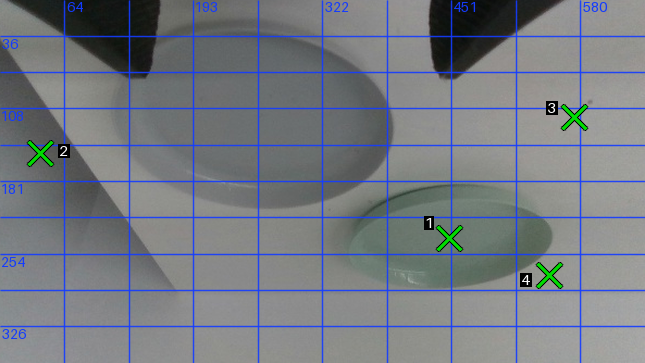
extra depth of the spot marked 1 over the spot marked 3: 0.155 metres.
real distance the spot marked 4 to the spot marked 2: 0.607 metres.
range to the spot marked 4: 0.565 metres.
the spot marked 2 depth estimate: 0.581 metres.
